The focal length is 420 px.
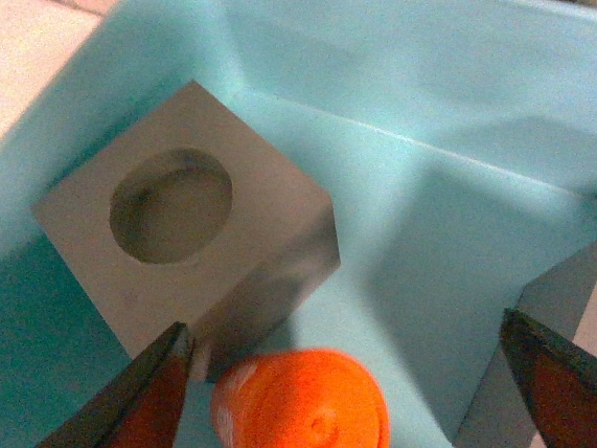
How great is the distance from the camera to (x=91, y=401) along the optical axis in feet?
0.236

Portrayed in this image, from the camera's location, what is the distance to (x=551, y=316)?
0.154 metres

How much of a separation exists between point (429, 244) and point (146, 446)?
0.589 feet

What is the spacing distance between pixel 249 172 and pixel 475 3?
0.357 feet

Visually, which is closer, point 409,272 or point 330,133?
point 409,272

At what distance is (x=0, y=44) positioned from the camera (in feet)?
1.069

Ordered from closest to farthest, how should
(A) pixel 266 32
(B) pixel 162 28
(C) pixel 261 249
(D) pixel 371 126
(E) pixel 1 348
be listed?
(C) pixel 261 249 < (E) pixel 1 348 < (B) pixel 162 28 < (A) pixel 266 32 < (D) pixel 371 126

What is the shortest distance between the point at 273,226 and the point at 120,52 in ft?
0.361

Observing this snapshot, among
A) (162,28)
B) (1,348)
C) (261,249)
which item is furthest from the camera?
(162,28)

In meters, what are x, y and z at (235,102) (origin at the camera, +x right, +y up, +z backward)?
(-0.041, 0.080, -0.273)

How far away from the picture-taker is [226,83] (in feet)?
0.855

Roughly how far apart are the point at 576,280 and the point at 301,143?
16.4cm

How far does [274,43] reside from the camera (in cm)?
23.1

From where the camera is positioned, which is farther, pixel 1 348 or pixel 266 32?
pixel 266 32

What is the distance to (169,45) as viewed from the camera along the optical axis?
209 millimetres

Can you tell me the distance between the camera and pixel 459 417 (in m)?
0.187

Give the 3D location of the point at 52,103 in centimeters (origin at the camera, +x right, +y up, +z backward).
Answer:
(-9.9, 4.8, -16.6)

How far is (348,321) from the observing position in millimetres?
211

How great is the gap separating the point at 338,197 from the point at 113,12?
14.2 cm

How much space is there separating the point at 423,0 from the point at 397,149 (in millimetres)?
91

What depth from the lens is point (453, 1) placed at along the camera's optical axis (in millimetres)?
165

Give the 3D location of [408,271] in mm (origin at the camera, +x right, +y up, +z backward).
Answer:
(58, -25, -219)

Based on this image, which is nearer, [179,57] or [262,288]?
[262,288]
